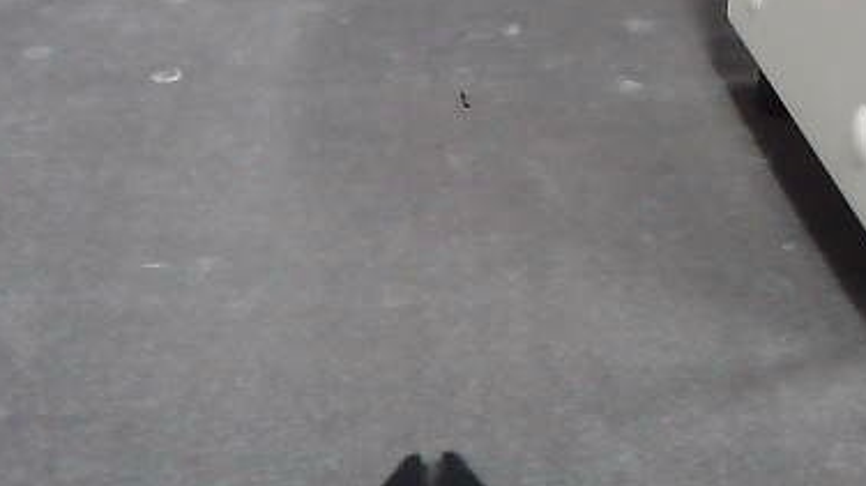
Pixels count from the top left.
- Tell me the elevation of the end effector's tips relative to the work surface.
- Approximately 0.12 m.
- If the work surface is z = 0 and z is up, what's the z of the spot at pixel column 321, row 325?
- Approximately 0.00 m.
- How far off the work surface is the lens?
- Approximately 0.21 m.
